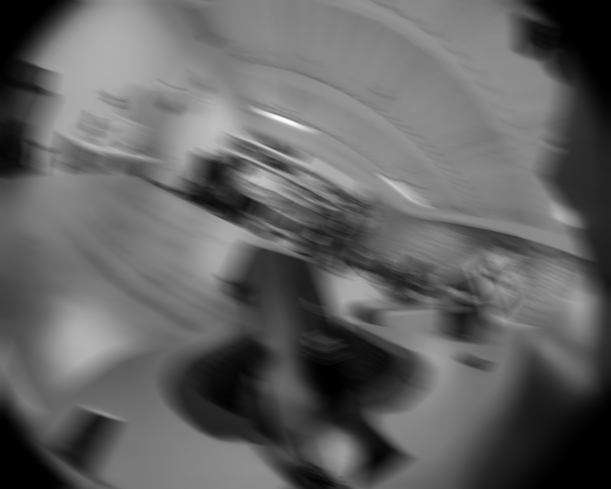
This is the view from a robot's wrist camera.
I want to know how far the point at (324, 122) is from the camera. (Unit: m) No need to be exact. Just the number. 2.8
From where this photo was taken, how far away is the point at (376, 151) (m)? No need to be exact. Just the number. 2.9
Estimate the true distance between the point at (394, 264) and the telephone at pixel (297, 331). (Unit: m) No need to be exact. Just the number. 4.6
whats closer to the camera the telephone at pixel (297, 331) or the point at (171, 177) telephone at pixel (297, 331)
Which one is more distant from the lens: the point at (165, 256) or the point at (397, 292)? point at (397, 292)
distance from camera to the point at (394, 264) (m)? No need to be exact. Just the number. 3.9
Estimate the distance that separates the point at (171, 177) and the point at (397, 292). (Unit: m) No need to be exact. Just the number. 4.5
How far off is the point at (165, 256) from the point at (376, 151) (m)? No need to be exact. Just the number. 3.9
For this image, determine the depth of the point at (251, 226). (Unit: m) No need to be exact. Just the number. 3.0
